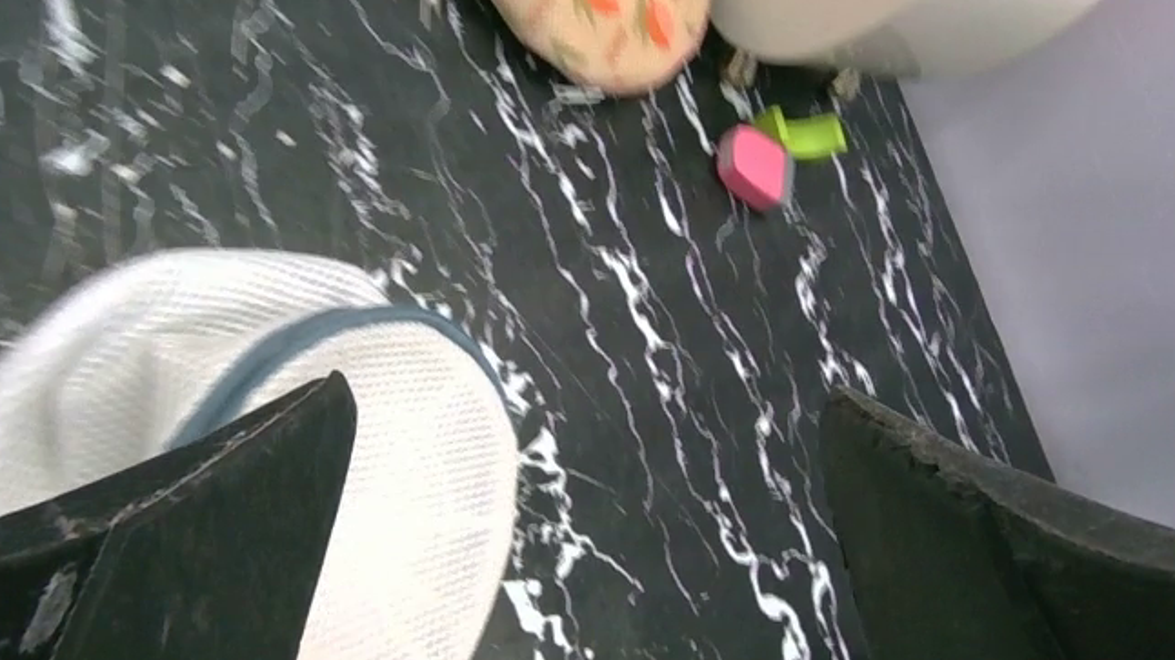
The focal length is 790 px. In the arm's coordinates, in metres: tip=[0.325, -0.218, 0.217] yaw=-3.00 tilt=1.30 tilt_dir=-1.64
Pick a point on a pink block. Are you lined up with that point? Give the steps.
Pink block: at (752, 157)
Going straight down, the gripper lands at: (274, 497)
Gap right in the image ≈ 0.259 m
Gap up in the image ≈ 0.233 m
Image right, in the arm's axes = (cos(yaw), sin(yaw)) = (cos(-3.00), sin(-3.00)) = (-0.990, -0.141)
Image up, in the arm's axes = (-sin(yaw), cos(yaw)) = (0.141, -0.990)
Move = gap right * image right + gap up * image up = 0.259 * (-0.990, -0.141) + 0.233 * (0.141, -0.990) = (-0.224, -0.267) m
New position = tip + move = (0.325, -0.218) + (-0.224, -0.267) = (0.101, -0.485) m
Length of the move = sqrt((-0.224)^2 + (-0.267)^2) = 0.349 m
Lined up (within 0.02 m)? 0.349 >= 0.02, so no
